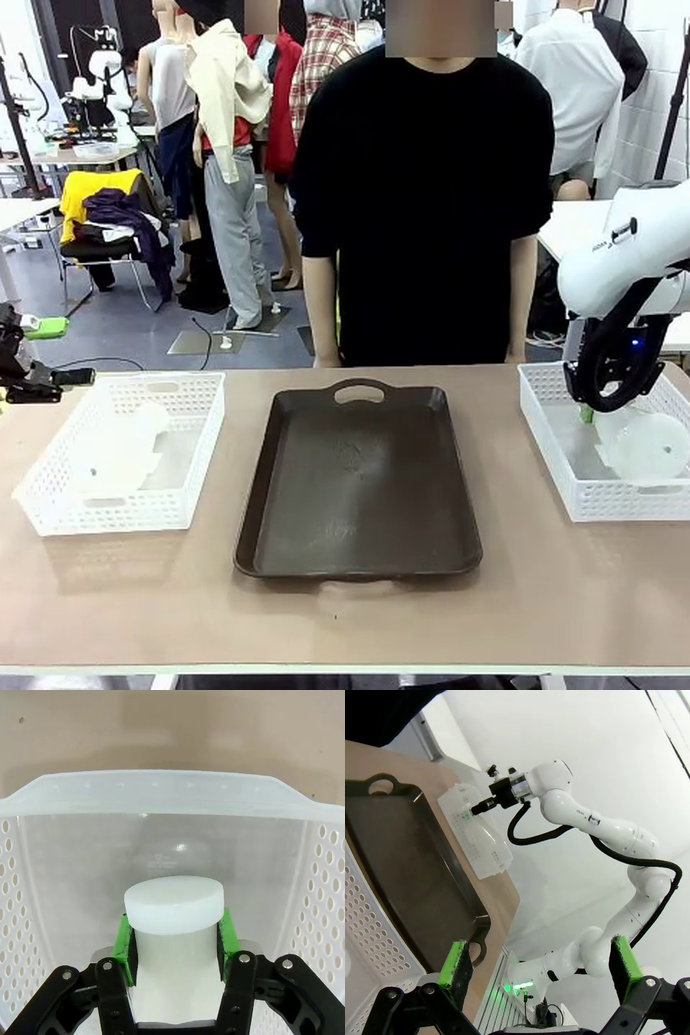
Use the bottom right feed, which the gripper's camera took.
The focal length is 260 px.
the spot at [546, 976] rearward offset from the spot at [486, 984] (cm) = 50.3
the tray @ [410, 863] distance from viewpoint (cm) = 46.8
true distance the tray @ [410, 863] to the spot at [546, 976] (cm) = 78.8
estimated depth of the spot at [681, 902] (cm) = 150.9
